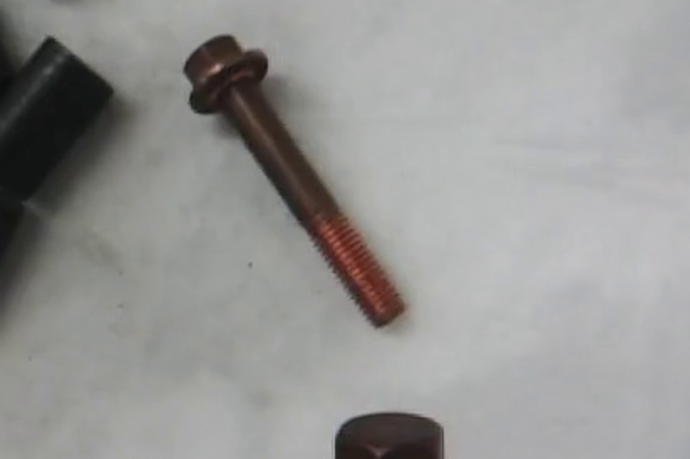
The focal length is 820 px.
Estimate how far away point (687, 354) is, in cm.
17.8
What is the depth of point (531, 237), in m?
0.182
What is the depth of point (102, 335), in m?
0.190
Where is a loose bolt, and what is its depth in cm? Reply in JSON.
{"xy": [297, 175], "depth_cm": 17.8}
